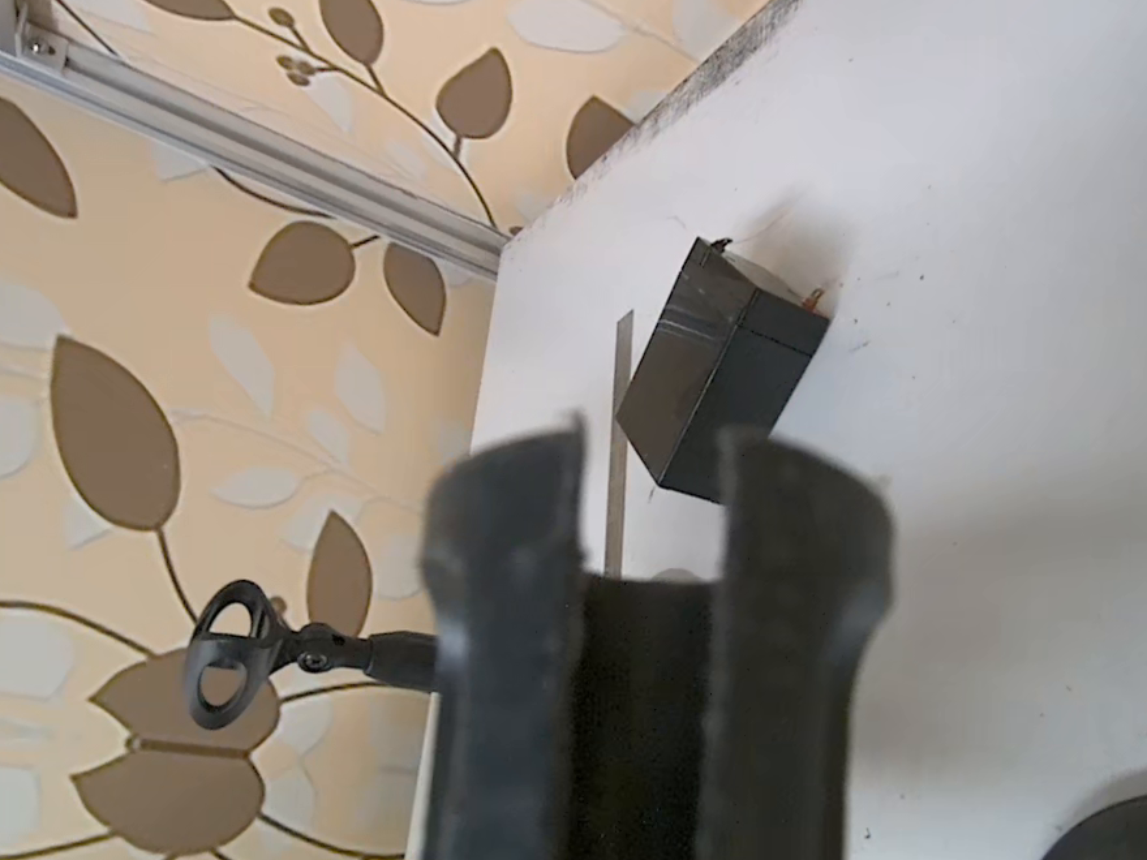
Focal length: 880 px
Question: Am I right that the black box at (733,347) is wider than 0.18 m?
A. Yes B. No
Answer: B

